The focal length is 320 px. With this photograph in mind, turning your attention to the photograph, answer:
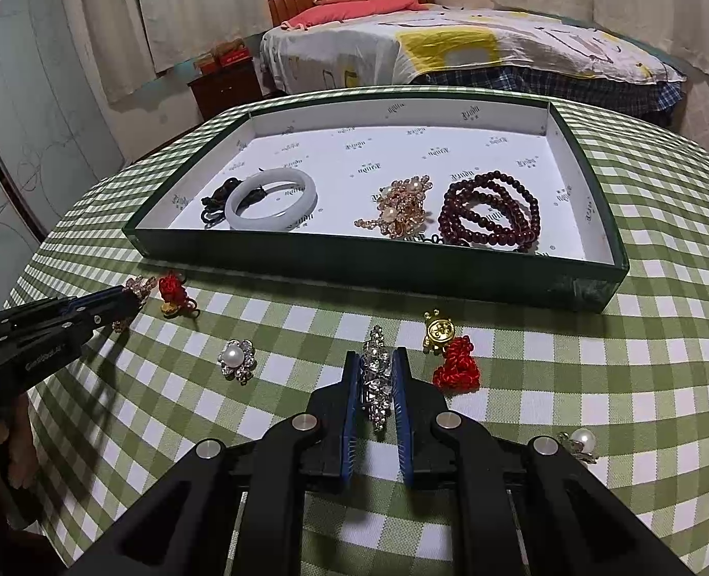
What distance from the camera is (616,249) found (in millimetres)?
105

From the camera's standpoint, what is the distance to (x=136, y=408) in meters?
0.141

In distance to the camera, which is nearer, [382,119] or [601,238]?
[601,238]

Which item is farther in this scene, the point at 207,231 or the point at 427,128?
the point at 427,128

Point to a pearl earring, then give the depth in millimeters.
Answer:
[581,440], 86 millimeters

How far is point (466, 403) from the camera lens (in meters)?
0.115

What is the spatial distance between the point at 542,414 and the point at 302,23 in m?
2.212

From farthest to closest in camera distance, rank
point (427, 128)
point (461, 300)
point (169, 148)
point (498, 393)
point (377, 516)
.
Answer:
point (169, 148), point (427, 128), point (461, 300), point (498, 393), point (377, 516)

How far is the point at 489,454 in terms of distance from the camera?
0.060 meters

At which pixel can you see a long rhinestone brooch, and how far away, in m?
(376, 381), 0.120 m

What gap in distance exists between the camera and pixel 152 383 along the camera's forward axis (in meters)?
0.150

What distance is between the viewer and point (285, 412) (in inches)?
5.06

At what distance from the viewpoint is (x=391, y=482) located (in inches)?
4.01

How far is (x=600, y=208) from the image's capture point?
0.413 ft

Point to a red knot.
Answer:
(449, 353)

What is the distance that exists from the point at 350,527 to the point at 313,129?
0.347 meters

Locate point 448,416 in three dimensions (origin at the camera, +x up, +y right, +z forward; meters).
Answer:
(-0.034, 0.024, 0.075)

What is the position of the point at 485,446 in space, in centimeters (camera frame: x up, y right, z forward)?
(-3.8, 3.0, 6.3)

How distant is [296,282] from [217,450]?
0.393 ft

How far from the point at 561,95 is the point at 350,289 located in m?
0.787
